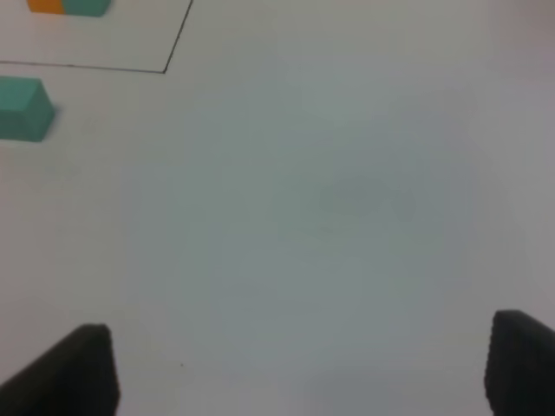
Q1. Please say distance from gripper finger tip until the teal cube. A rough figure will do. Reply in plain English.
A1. Estimated at 414 mm.

